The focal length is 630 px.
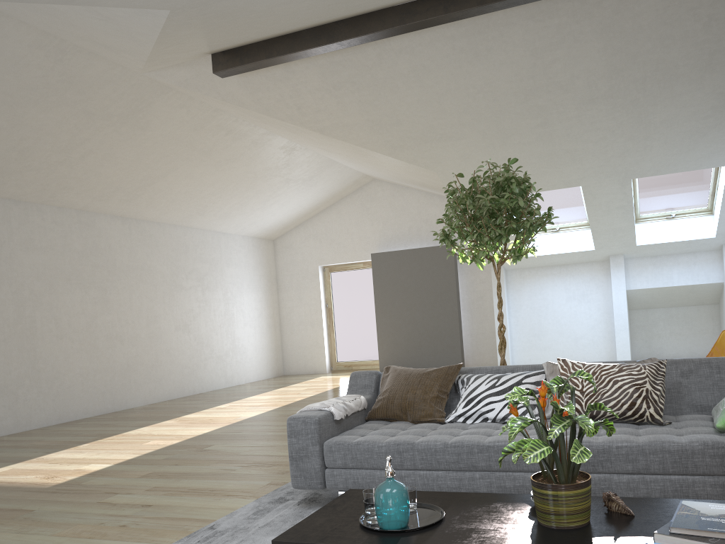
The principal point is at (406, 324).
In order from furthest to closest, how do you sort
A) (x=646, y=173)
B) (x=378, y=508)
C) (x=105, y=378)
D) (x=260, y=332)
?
(x=260, y=332) > (x=105, y=378) > (x=646, y=173) > (x=378, y=508)

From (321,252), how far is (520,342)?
4522 millimetres

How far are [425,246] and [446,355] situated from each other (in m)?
2.07

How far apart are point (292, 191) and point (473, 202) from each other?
736 centimetres

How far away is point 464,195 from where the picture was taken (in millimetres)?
4147

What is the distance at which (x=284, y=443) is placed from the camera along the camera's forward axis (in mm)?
5471

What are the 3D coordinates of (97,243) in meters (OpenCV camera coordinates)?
(-4.25, -1.11, 8.66)

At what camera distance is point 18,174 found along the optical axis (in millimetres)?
7112

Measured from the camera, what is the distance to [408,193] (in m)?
11.8

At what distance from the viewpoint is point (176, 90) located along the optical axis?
6.90 metres

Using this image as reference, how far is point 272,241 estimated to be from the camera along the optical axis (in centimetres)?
1283

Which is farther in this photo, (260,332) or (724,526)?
(260,332)

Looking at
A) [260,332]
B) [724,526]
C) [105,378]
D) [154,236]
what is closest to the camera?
[724,526]

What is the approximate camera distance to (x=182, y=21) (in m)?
3.82

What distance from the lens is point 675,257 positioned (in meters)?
9.45

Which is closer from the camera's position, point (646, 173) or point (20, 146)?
point (20, 146)

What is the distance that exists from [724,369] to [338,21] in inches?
169

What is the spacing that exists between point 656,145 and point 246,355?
25.9 ft

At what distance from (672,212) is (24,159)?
8311mm

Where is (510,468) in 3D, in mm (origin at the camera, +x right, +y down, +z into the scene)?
(495, 681, 2967)

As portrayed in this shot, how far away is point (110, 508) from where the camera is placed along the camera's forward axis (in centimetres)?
381

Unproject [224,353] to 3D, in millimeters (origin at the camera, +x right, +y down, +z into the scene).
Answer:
(-3214, 511, 11103)

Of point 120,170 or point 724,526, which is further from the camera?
point 120,170
